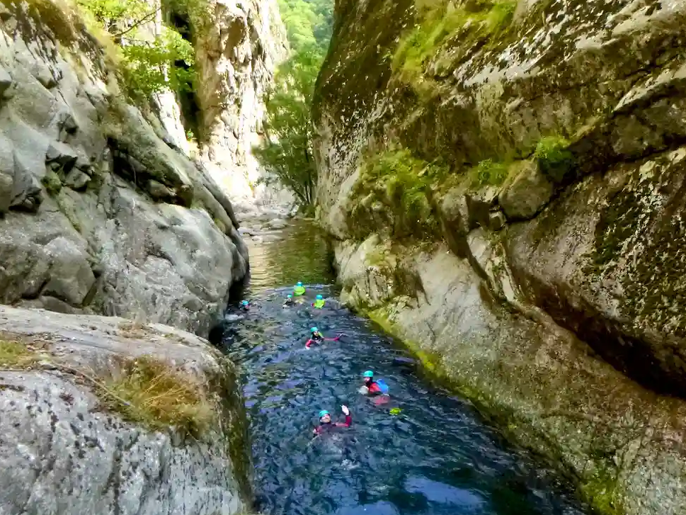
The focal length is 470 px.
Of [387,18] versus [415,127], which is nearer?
[415,127]

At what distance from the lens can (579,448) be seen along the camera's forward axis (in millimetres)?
6257

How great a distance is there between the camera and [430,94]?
12.1 meters

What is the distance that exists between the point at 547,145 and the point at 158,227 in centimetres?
914

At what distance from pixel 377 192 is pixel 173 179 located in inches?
234

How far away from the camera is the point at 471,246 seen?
969 centimetres

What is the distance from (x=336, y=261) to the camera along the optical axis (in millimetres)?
18412

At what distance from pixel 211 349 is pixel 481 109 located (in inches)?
275

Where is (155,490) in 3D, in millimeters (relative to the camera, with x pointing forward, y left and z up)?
(4469, 1768, -2196)

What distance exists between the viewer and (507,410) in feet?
25.0

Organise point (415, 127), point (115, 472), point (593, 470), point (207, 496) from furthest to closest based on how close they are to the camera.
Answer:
1. point (415, 127)
2. point (593, 470)
3. point (207, 496)
4. point (115, 472)

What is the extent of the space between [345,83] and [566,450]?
15210 millimetres

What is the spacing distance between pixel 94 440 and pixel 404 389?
6115 mm

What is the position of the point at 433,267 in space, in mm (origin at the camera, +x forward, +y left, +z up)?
(11279, -2179, -237)

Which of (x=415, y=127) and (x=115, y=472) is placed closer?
(x=115, y=472)

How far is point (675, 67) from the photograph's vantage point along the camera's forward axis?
19.9ft

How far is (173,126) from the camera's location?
33986mm

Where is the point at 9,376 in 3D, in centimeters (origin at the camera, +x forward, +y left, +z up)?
(407, 285, -102)

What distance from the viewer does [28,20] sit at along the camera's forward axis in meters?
10.2

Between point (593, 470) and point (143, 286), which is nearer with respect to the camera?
point (593, 470)

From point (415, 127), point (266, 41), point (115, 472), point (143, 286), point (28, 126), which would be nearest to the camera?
point (115, 472)

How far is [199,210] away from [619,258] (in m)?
12.1

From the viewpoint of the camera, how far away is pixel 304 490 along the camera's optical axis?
21.5 feet
